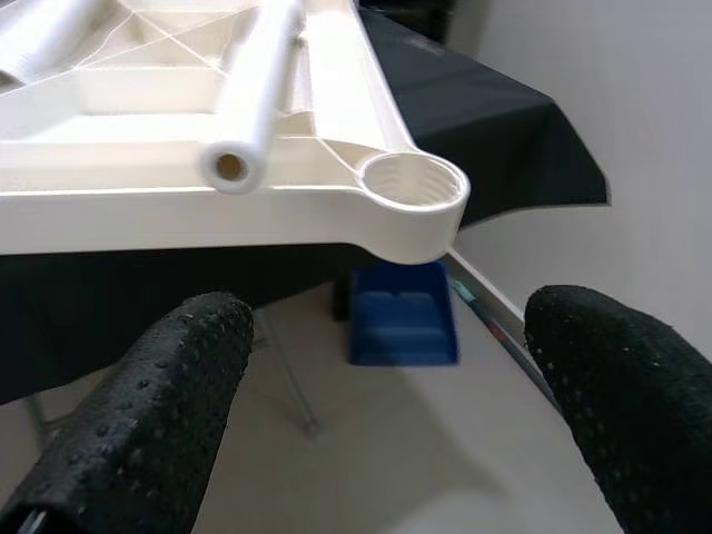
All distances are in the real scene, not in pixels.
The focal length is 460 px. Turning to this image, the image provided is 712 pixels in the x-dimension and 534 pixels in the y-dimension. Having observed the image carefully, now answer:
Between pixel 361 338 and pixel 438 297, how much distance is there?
20.0 cm

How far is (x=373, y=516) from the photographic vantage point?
814 mm

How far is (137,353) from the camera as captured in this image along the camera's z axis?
70 millimetres

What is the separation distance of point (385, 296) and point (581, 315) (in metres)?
0.983

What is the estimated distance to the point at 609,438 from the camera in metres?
0.073

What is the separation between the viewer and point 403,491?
32.95 inches

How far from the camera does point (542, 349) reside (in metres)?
0.096

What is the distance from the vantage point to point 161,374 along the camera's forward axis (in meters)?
0.065

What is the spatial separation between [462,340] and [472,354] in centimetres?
4.3

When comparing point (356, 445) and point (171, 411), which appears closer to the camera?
point (171, 411)

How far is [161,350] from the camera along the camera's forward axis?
69 mm

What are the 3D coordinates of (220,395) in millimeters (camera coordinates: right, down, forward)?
(-25, 23, 81)

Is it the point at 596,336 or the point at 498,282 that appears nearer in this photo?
the point at 596,336

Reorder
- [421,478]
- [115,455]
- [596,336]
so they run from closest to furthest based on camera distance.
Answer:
1. [115,455]
2. [596,336]
3. [421,478]

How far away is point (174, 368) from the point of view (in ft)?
0.220

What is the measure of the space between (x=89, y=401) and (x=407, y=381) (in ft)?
3.138

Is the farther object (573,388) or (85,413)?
(573,388)

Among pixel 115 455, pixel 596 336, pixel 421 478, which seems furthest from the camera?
pixel 421 478

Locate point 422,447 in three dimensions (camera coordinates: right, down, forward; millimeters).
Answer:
(122, 352, 882)

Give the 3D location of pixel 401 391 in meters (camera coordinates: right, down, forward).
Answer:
(0.089, 0.264, 0.962)

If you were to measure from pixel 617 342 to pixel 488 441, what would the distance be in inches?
35.65

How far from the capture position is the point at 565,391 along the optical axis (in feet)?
0.281

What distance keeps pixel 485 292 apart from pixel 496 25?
0.587m
